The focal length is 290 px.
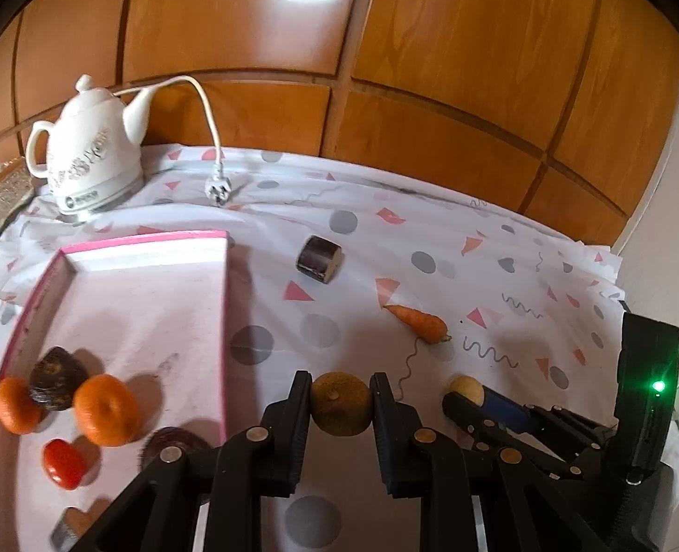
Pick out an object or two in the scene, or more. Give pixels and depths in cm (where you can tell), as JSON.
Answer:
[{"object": "brown round fruit", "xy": [341, 409], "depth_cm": 9.7}, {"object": "pink tray", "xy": [225, 333]}]

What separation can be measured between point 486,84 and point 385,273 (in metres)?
0.353

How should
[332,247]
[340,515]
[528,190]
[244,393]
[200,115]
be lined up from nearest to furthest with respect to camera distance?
1. [340,515]
2. [244,393]
3. [332,247]
4. [200,115]
5. [528,190]

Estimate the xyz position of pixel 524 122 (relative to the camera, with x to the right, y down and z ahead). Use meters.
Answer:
(0.306, -0.268, 0.356)

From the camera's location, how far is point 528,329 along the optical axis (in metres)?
0.270

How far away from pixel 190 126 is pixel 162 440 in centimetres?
44.5

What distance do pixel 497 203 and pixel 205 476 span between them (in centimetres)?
55.6

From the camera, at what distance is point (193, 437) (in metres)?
0.111

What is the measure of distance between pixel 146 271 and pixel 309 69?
0.337 metres

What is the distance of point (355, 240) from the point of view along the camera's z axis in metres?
0.306

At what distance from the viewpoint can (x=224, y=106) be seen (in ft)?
1.173

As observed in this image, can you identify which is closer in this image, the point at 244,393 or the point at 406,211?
the point at 244,393

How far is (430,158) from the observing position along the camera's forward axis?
16.62 inches

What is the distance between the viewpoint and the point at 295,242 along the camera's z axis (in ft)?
0.903

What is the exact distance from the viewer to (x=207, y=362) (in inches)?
6.51

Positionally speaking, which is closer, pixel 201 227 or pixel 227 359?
pixel 227 359

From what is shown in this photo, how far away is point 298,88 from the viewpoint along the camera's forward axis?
35.1 centimetres

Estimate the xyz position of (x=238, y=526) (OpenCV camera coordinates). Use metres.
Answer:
(-0.022, 0.052, 0.040)
